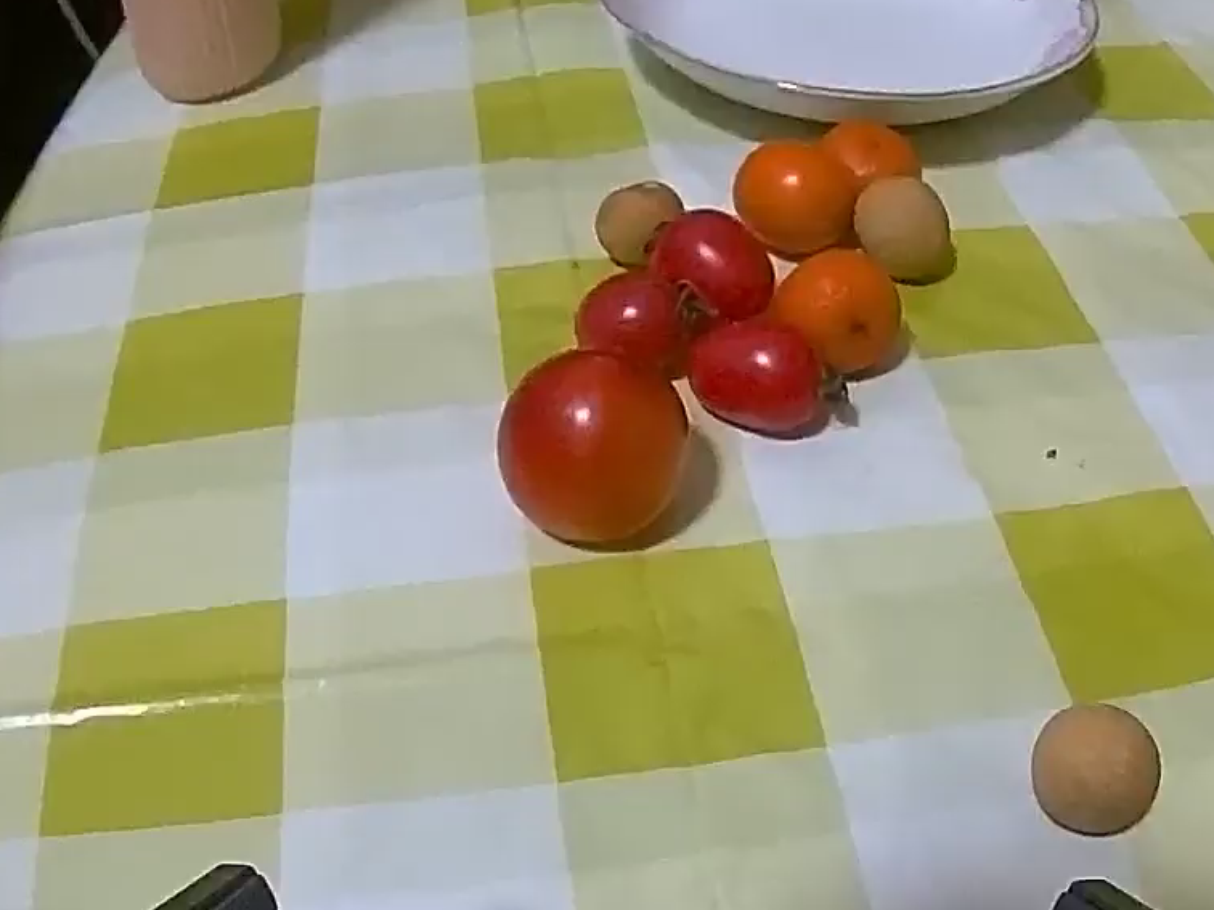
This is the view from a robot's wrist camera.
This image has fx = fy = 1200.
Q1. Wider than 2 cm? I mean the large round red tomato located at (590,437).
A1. Yes.

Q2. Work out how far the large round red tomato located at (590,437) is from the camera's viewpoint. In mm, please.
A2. 249 mm.

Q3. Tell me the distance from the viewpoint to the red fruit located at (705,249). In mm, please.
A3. 301 mm.

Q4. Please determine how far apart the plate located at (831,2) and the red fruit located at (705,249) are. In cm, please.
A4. 19.3 cm.

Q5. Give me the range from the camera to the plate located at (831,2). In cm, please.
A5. 42.0 cm.

